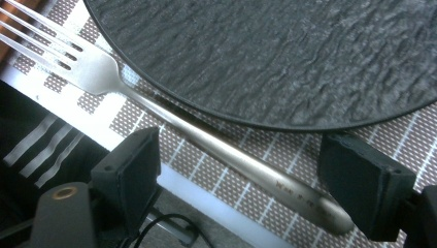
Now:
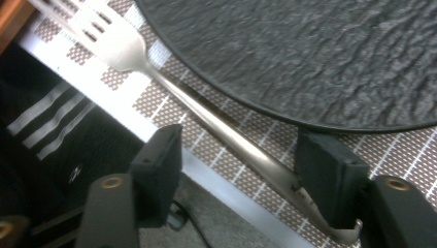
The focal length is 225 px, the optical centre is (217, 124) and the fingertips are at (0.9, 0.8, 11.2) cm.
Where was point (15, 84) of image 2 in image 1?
[8, 116]
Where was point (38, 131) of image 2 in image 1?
[35, 160]
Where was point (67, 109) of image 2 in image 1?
[62, 135]
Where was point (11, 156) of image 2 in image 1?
[9, 187]
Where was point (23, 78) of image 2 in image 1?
[13, 109]
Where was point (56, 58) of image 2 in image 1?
[34, 88]
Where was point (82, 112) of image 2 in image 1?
[77, 136]
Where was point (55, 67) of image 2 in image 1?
[34, 96]
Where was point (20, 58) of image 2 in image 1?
[3, 90]
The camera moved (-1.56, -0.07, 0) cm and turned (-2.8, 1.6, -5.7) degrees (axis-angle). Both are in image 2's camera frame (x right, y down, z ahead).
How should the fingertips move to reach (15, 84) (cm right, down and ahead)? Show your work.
In image 1: (8, 116)
Lens distortion: small
Corrected for the turn = (8, 116) rotated by (2.8, -1.6, 5.7) degrees = (-3, 83)
Disparity in x = -3 - 15 = -18 px
Pixels from centre = -3 - 217 = -220 px
Depth = (focal length · move right - pixels from centre · move ahead) / disparity = (225 · (-1.56) - (-220) · 0) / (-18) = (-351 - 0) / (-18) = -351 / (-18) = 19.5 cm
Right of the camera ≈ -17.7 cm
Down from the camera ≈ -3.5 cm
From the fingertips = (right, down, depth) - fingertips = (-17.7, -3.5, 19.5) - (0.9, 0.8, 11.2) = (-18.6, -4.3, 8.3) cm
Is that point where the fingertips would close? no
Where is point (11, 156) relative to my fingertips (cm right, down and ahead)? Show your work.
In image 1: (9, 187)
Lens distortion: small
Corrected for the turn = (9, 187) rotated by (2.8, -1.6, 5.7) degrees = (-6, 155)
Disparity in x = -6 - 11 = -17 px
Pixels from centre = -6 - 217 = -223 px
Depth = (focal length · move right - pixels from centre · move ahead) / disparity = (225 · (-1.56) - (-223) · 0) / (-17) = (-351 - 0) / (-17) = -351 / (-17) = 20.6 cm
Right of the camera ≈ -19.1 cm
Down from the camera ≈ 2.9 cm
From the fingertips = (right, down, depth) - fingertips = (-19.1, 2.9, 20.6) - (0.9, 0.8, 11.2) = (-20.0, 2.1, 9.4) cm
Is that point where the fingertips would close? no
